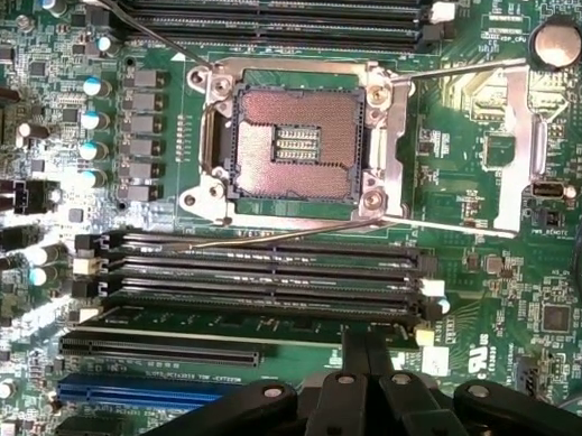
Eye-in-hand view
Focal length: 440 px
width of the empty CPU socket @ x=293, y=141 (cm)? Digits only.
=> 5.8
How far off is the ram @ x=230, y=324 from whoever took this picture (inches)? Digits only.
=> 7.3
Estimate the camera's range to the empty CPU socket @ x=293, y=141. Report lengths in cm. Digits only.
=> 20.0
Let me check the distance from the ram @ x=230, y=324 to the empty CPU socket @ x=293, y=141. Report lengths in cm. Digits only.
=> 8.3
